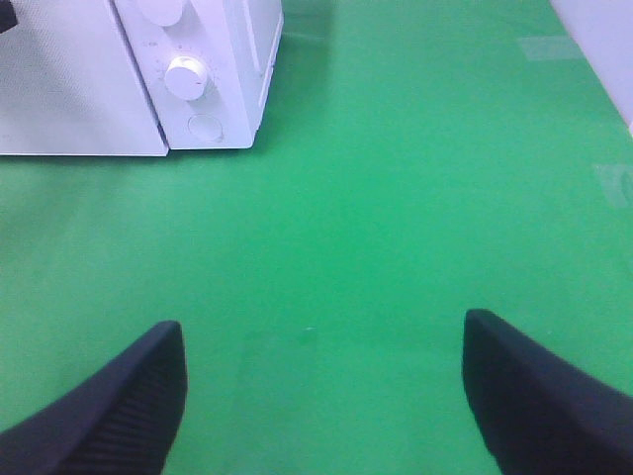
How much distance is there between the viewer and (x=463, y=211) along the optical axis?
470mm

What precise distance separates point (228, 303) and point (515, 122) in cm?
36.9

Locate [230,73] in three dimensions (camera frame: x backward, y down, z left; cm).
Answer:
(-46.2, -13.5, 8.0)

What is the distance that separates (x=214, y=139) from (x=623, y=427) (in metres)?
0.487

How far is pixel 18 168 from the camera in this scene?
0.552m

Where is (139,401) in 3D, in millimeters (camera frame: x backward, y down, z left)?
(-91, 33, 32)

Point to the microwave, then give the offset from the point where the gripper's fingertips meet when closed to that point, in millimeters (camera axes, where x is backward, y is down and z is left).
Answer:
(80, 89), offset (-366, -157, 231)

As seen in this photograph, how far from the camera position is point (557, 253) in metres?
0.432

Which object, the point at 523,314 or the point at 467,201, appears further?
the point at 467,201

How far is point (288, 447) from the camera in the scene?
34.0 centimetres

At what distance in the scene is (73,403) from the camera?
8.2 centimetres

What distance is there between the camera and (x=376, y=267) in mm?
433

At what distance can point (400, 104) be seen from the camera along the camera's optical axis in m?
0.584

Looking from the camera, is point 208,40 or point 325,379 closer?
point 325,379

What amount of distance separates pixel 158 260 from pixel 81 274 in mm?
69

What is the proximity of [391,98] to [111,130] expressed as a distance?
316 mm

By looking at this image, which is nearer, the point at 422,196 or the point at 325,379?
the point at 325,379

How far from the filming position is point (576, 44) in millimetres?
647
